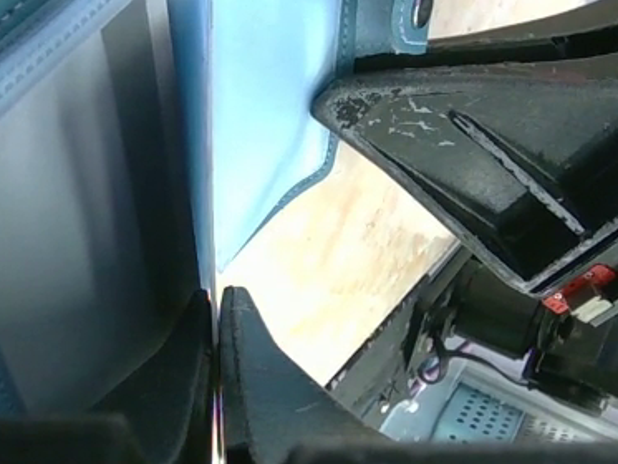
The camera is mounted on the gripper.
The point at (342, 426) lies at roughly 8 cm from the camera.
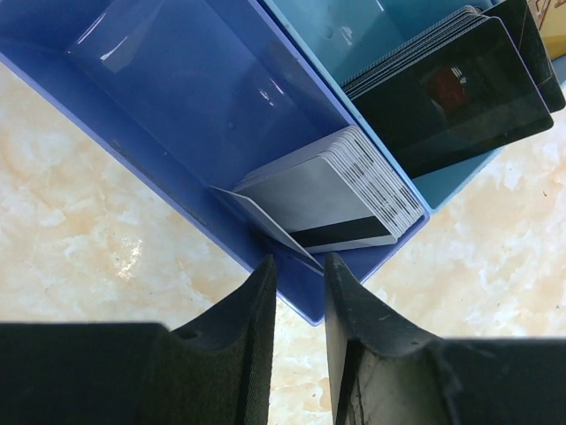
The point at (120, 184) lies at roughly 21 cm from the camera.
